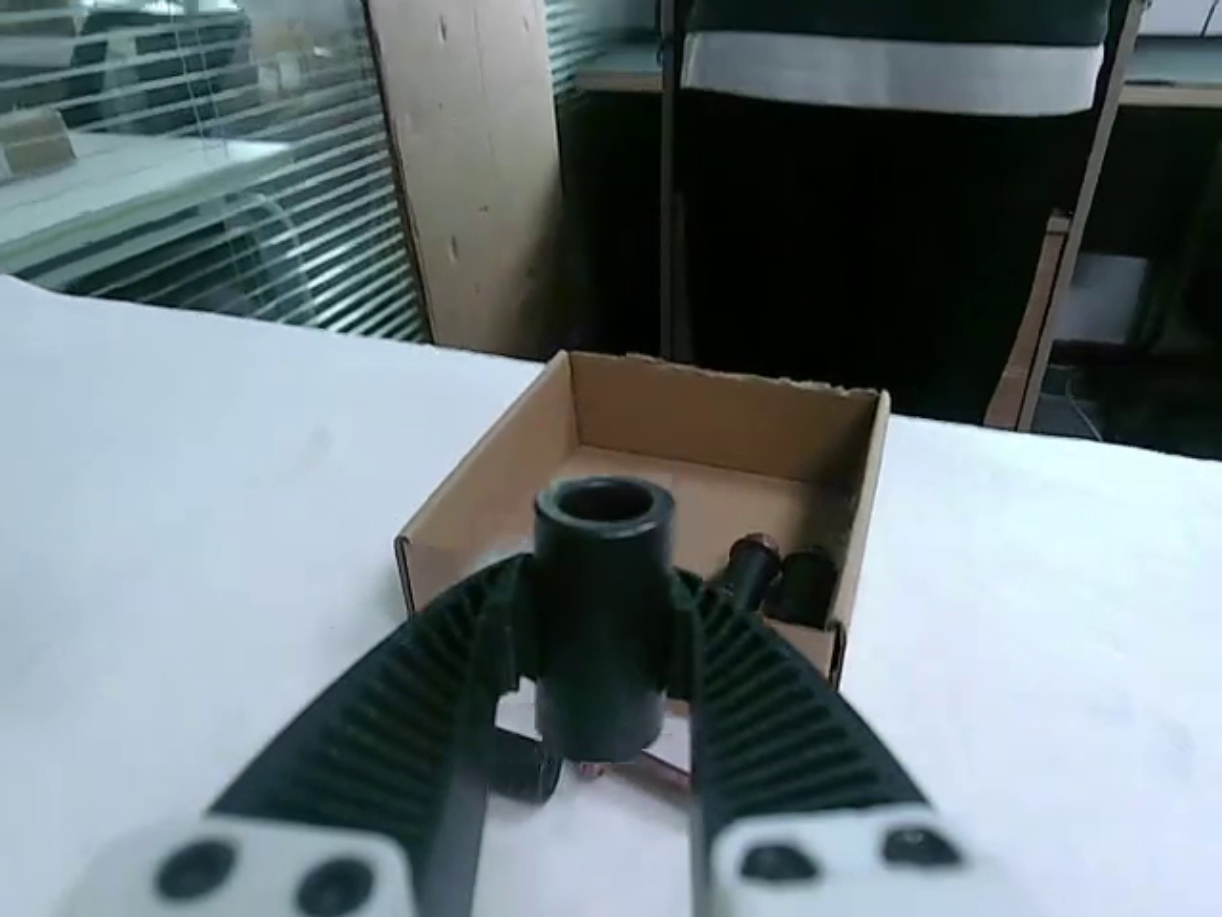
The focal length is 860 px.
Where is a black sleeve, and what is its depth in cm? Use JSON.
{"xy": [606, 575], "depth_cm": 12.7}
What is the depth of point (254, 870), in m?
0.073
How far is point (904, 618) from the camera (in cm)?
32.8
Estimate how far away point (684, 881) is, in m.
0.241
